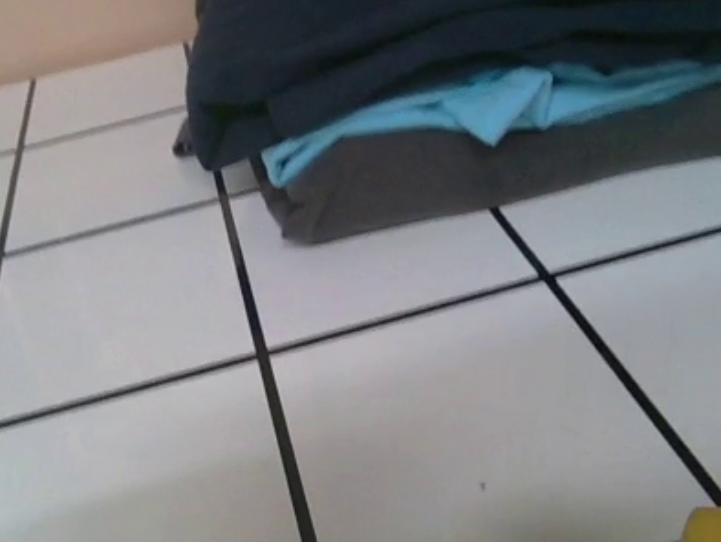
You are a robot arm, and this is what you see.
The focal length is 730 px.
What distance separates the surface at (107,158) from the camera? 35.4 cm.
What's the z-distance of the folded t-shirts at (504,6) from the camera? 25.8 cm.
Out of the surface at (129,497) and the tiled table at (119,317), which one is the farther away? The tiled table at (119,317).
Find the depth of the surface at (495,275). 25.4 cm.
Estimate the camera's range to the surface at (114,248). 29.3 cm.
